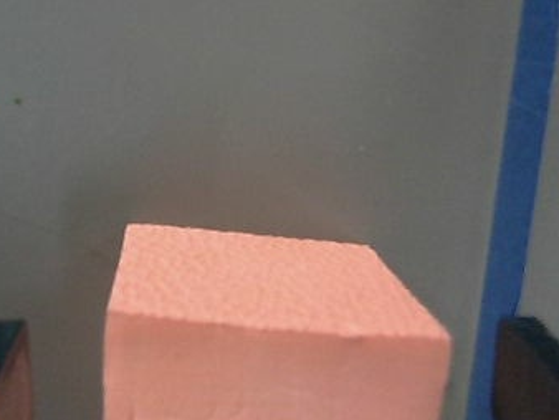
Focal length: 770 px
From where the picture was taken, the surface at [361, 394] is about 137 millimetres away.
From the look of it, the surface at [22, 364] is 139 millimetres from the camera.
Measured from the camera, the surface at [409, 372] is 138 millimetres away.
